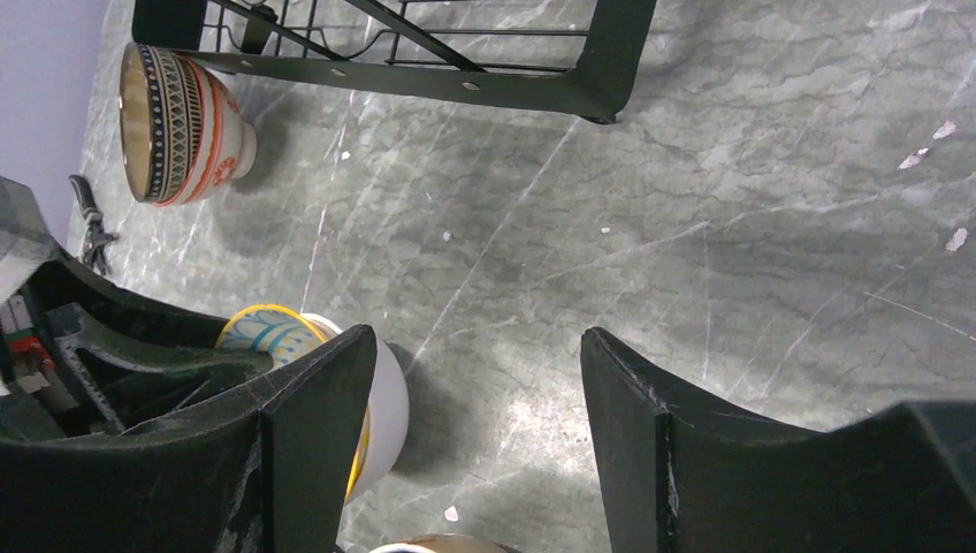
**Find the depth of the round ceramic bowl at (188,137). I need it in cm.**
About 34.2 cm

**Estimate the left/right move needed to align the gripper with the round ceramic bowl at (188,137). I need it in cm.**
Left by 20.9 cm

